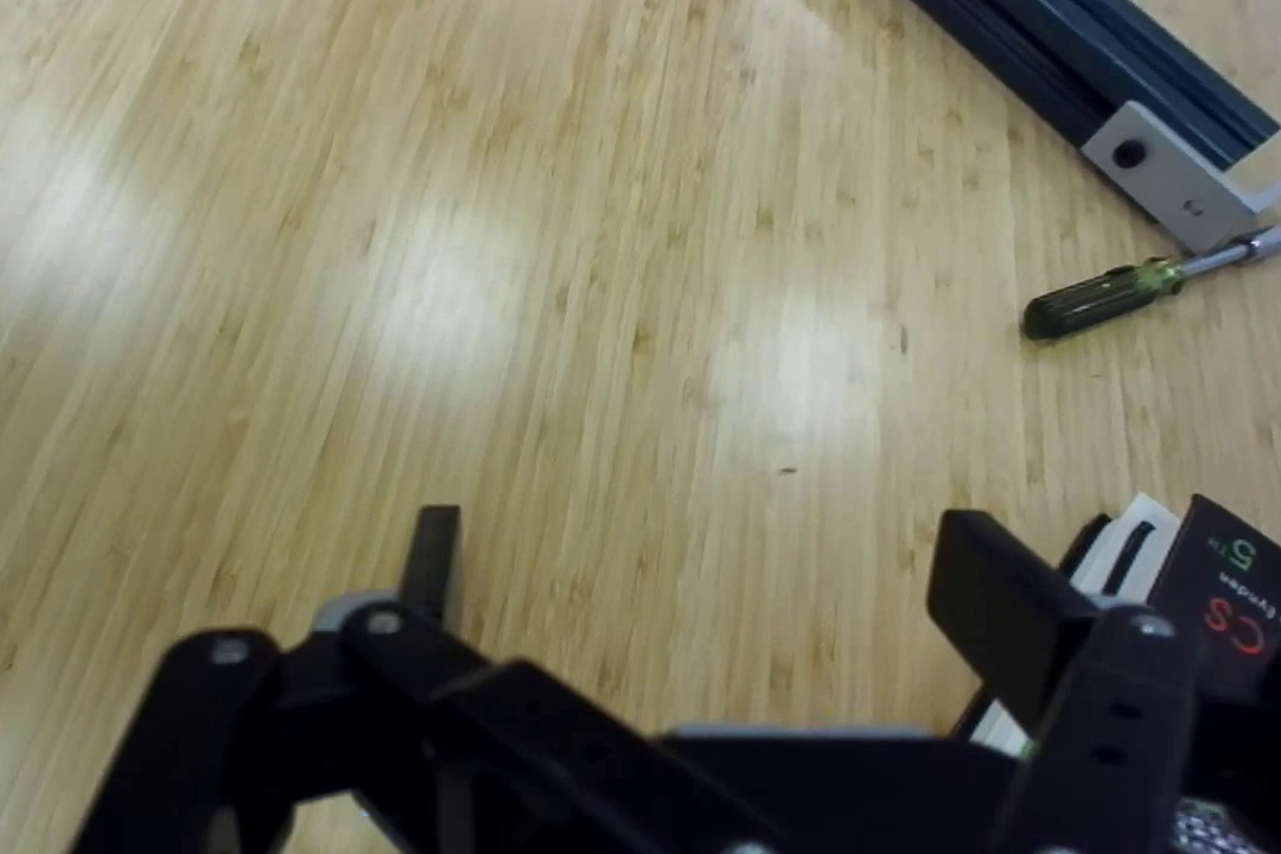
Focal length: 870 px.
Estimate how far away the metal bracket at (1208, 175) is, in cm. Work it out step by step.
Real size ≈ 7.9 cm
Edges: (1128, 102), (1257, 219)
Size in the image = sqrt((1257 - 1128)^2 + (219 - 102)^2) = 174 px
Distance from the camera = focal length * real size / size in the image = 870 * 7.9 / 174 = 39.5 cm
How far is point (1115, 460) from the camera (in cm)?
38.5
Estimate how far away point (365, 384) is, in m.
0.350
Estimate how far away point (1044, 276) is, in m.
0.421
